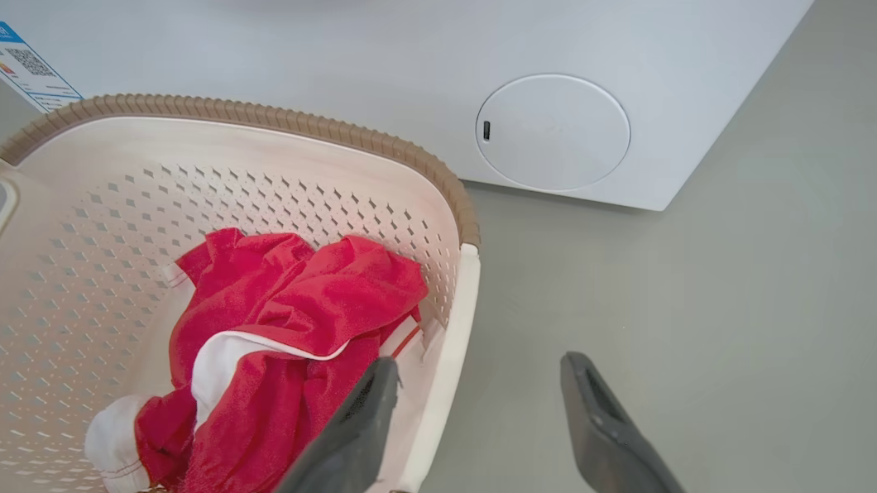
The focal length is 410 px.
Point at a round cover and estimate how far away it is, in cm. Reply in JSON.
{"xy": [553, 131], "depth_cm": 28.0}
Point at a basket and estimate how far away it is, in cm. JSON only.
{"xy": [274, 115], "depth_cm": 22.6}
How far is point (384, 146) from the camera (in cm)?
22.8
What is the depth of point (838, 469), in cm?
32.0
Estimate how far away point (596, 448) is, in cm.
8.0
